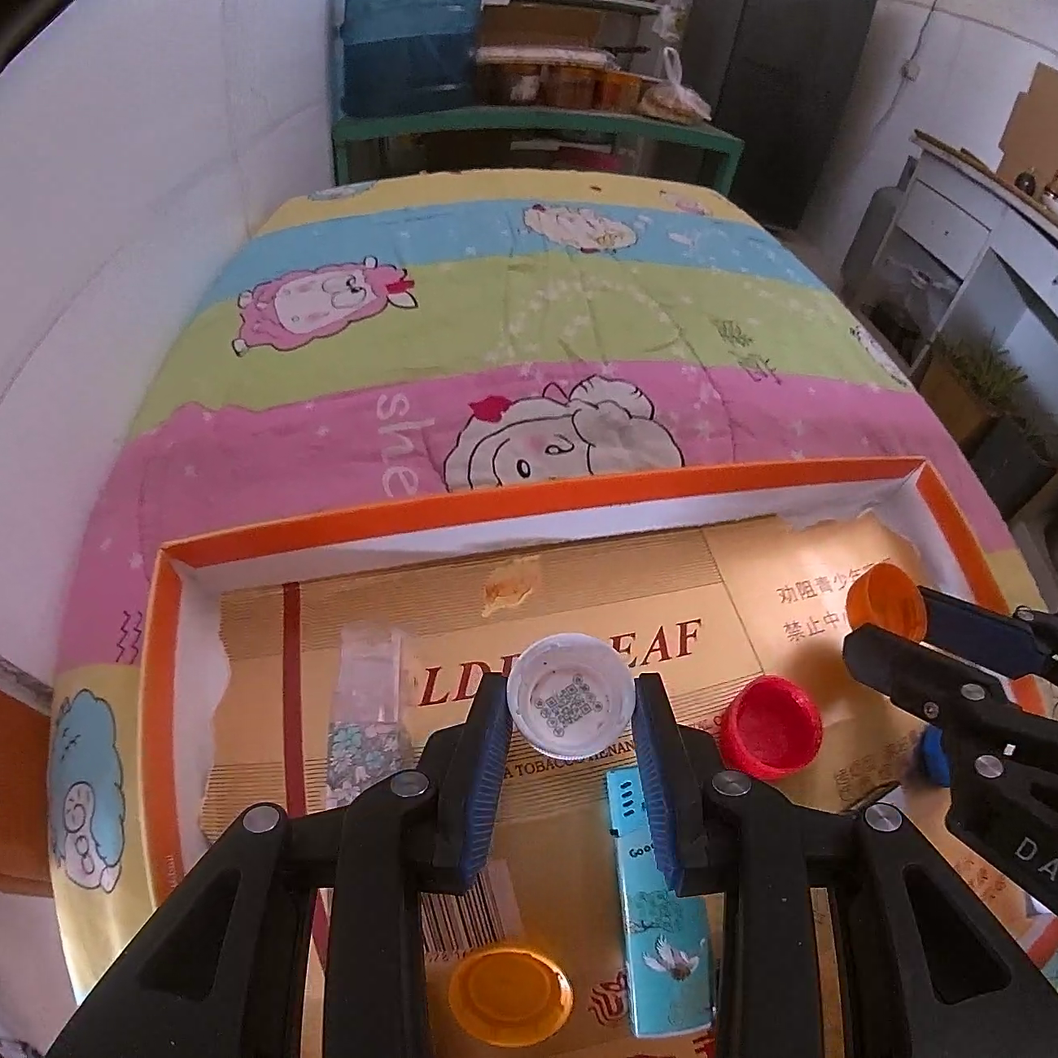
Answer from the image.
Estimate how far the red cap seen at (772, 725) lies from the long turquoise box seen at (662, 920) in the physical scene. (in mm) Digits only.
68
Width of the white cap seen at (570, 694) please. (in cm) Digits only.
3.0
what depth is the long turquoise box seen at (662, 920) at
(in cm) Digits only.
10.3
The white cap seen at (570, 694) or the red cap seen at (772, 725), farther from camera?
red cap
